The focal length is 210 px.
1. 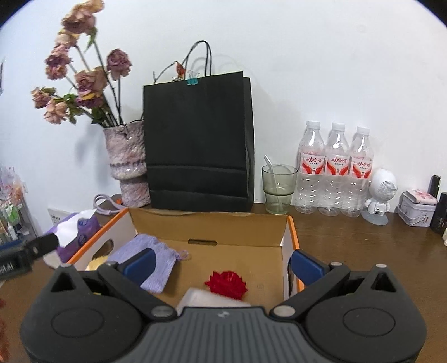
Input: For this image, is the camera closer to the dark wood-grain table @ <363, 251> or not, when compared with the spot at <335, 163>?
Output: Yes
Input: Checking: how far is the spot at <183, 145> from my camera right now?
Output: Approx. 45.3 centimetres
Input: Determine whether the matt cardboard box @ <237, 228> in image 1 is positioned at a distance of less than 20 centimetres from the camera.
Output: No
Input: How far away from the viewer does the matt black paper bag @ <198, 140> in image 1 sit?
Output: Approx. 43.6 centimetres
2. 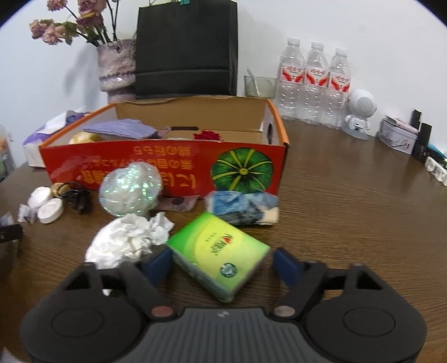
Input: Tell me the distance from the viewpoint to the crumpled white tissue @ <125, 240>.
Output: Approx. 12.7 centimetres
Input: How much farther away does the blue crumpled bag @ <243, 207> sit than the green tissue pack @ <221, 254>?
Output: Approx. 4.2 centimetres
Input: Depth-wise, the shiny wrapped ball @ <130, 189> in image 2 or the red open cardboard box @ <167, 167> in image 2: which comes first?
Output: The shiny wrapped ball
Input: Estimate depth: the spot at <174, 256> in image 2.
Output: Approx. 14.7 centimetres
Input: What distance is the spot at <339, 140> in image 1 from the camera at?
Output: Approx. 41.7 centimetres
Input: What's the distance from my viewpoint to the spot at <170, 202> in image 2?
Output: Approx. 21.7 centimetres
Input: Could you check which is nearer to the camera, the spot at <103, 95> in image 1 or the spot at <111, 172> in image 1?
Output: The spot at <103, 95> in image 1
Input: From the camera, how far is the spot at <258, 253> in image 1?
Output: Approx. 37.4 centimetres
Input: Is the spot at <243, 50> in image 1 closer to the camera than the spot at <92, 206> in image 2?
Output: No
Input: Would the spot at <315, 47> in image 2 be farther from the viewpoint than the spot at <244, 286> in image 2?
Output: Yes
